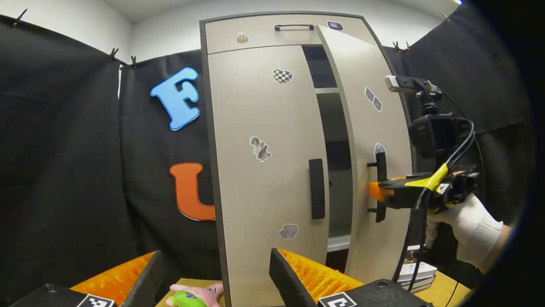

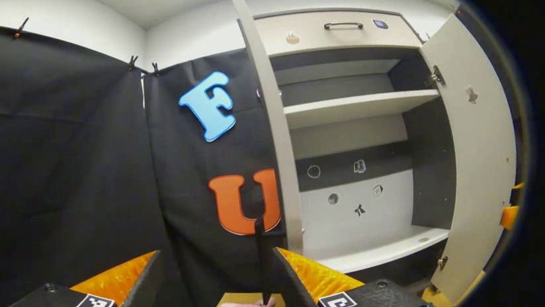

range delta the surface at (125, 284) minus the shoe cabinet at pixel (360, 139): -26.4 cm
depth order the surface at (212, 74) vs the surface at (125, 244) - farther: the surface at (212, 74)
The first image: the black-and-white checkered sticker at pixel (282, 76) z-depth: 49.0 cm
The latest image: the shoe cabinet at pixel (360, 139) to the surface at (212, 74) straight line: 39.7 cm
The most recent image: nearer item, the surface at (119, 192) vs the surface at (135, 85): the surface at (119, 192)
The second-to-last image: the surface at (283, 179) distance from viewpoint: 47.4 cm
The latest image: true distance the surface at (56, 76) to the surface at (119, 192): 34.2 cm
